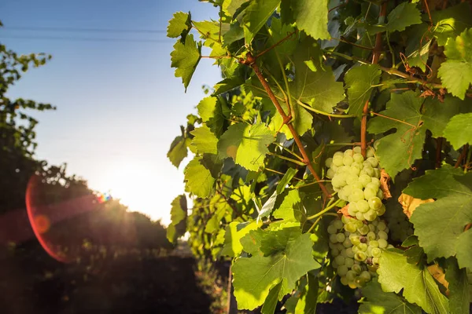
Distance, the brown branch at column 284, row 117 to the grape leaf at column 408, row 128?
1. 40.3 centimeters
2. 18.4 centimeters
2
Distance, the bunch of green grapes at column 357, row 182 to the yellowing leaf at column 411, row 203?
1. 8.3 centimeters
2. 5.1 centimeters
1
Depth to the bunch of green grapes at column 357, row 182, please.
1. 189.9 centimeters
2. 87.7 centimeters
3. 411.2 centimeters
2
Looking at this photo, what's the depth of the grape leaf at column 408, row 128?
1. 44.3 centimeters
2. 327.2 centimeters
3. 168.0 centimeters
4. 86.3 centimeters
4
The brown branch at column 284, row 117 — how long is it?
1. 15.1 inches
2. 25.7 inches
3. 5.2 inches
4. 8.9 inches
4
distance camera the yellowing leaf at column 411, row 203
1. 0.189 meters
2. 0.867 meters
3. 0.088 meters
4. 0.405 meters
2
